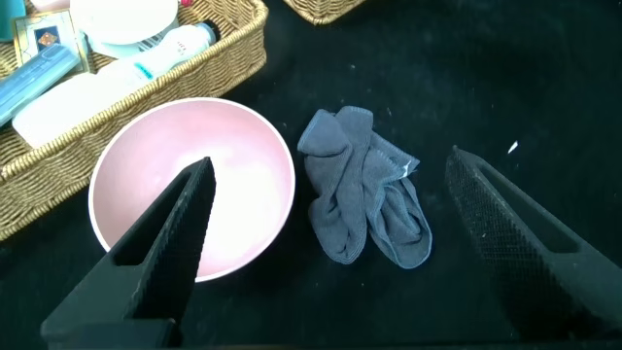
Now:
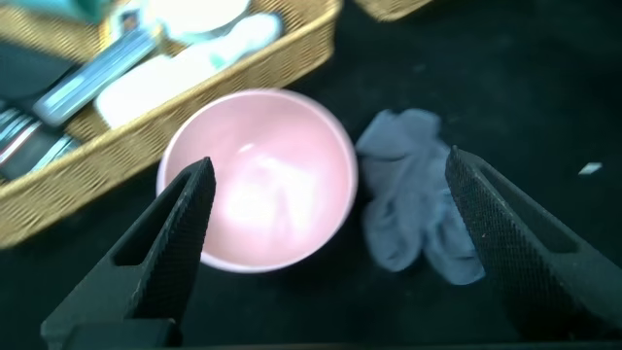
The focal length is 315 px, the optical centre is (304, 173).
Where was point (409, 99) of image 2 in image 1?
[344, 98]
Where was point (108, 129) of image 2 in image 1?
[27, 152]
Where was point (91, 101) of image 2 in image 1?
[7, 123]
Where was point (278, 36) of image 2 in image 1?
[210, 44]
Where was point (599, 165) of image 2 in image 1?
[517, 143]
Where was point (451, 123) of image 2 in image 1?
[384, 117]
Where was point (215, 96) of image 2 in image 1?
[147, 108]
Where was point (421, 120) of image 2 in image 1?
[358, 115]
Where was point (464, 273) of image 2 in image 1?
[412, 257]
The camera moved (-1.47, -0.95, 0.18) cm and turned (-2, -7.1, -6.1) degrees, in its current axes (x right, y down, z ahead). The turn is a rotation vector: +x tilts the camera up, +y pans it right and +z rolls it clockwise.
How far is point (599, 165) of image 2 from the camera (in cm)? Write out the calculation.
In image 1: (517, 143)
Lens distortion: small
With the camera's turn undone = (517, 143) rotated by (2, 7.1, 6.1) degrees = (583, 156)
Parallax in x = 583 - 599 = -16 px
Pixels from centre = 583 - 304 = 279 px
Depth = (focal length * move right - pixels from centre * move ahead) / parallax = (315 * (-1.47) - 279 * 0.18) / (-16) = (-463.05 - 50.22) / (-16) = -513.27 / (-16) = 32.1 cm
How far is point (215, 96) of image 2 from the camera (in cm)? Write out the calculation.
In image 1: (147, 108)
Lens distortion: small
With the camera's turn undone = (147, 108) rotated by (2, 7.1, 6.1) degrees = (200, 86)
Parallax in x = 200 - 215 = -15 px
Pixels from centre = 200 - 304 = -104 px
Depth = (focal length * move right - pixels from centre * move ahead) / parallax = (315 * (-1.47) - (-104) * 0.18) / (-15) = (-463.05 - (-18.72)) / (-15) = -444.33 / (-15) = 29.6 cm
